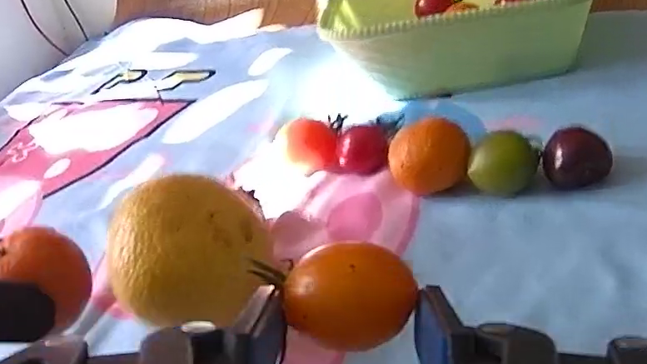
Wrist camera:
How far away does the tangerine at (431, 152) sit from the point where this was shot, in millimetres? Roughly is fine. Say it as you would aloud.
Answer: two hundred seventy-one millimetres
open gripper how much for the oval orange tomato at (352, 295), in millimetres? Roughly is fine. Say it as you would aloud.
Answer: twenty-nine millimetres
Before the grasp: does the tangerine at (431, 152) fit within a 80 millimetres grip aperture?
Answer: yes
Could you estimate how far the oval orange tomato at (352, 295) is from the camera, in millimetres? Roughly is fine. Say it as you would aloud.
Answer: one hundred forty millimetres
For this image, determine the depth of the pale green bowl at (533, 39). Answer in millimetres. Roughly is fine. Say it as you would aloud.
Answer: three hundred thirty-nine millimetres
